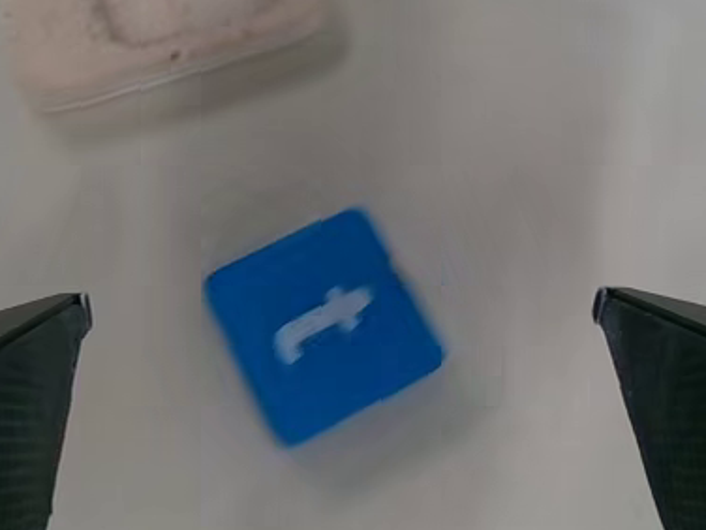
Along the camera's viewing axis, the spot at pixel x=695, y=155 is 155 mm out.
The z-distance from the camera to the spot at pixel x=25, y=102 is 140 mm.
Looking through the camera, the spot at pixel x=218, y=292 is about 122 mm away.
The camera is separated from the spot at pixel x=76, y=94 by 137 mm.
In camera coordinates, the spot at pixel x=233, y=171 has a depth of 141 mm.
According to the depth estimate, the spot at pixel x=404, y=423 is 127 mm from the camera.
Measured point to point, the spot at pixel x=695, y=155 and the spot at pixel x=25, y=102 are 135 mm apart.
